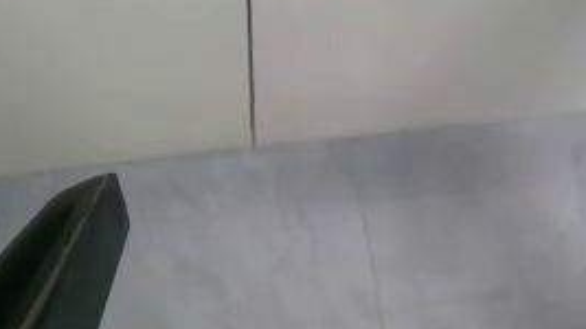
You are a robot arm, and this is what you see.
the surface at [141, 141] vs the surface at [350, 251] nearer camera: surface at [141, 141]
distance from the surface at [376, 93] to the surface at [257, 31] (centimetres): 14.7
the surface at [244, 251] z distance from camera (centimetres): 77.3
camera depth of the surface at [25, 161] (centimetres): 63.9
